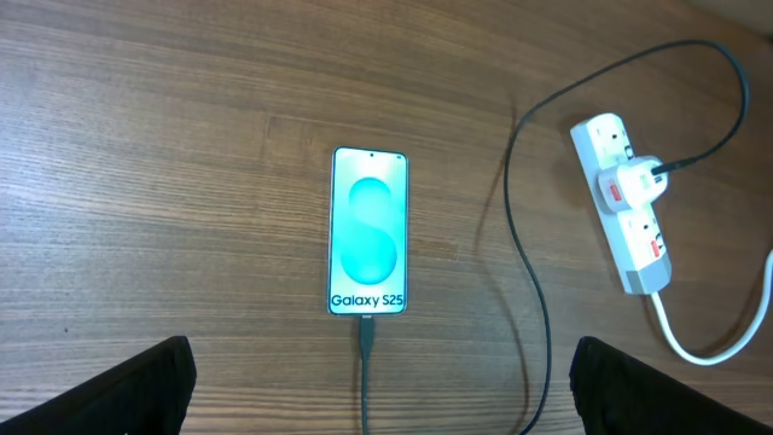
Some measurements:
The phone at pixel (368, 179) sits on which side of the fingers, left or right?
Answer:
Left.
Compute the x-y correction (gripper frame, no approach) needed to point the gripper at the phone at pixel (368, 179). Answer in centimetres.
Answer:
Left 1.6 cm, down 5.1 cm.
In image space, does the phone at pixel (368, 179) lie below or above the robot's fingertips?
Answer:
Above.
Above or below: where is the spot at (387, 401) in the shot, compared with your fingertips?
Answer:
Below.
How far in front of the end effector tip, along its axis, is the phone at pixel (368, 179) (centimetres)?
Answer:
Approx. 25.9 cm.
